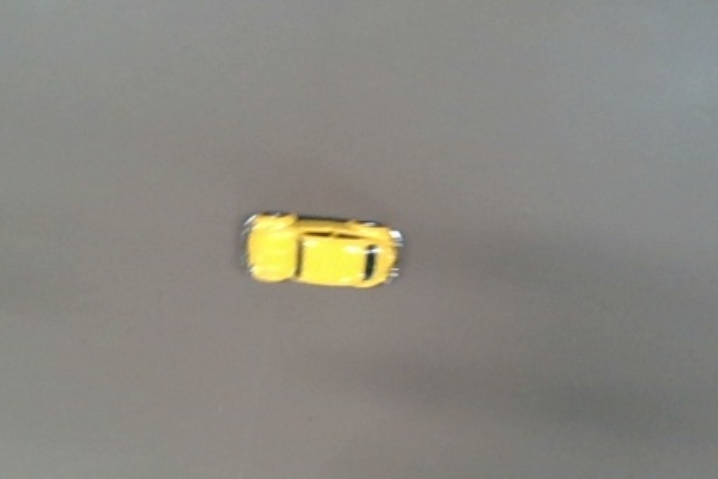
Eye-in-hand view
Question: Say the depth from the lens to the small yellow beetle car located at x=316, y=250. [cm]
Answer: The small yellow beetle car located at x=316, y=250 sits about 45.2 cm away.

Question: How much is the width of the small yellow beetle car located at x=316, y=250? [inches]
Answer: It measures about 1.9 in.

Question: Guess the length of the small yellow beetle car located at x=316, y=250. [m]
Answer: 0.110 m or so.

